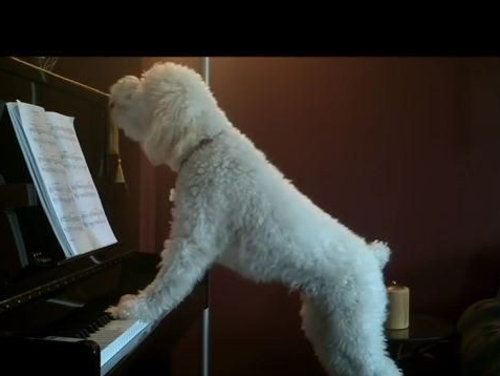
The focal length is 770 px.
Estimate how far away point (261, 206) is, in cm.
162.6
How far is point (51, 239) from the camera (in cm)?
158.0
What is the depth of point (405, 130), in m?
2.396
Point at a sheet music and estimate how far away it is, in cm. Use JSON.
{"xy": [62, 178], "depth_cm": 162.7}
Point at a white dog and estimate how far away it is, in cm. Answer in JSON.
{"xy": [259, 239], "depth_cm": 163.1}
